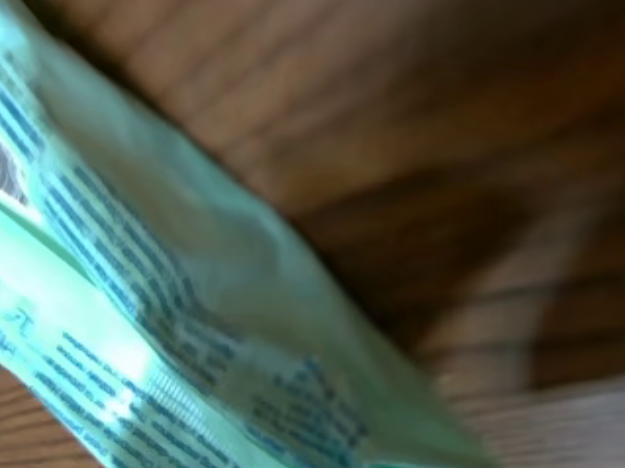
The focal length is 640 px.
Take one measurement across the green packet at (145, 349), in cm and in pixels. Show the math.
Actual size ≈ 5.2 cm
Edges: (70, 428), (275, 215)
Apparent size = √((275 − 70)² + (428 − 215)²) = 296 px
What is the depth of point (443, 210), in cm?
10.3
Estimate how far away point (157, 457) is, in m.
0.102
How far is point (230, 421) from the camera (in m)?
0.096
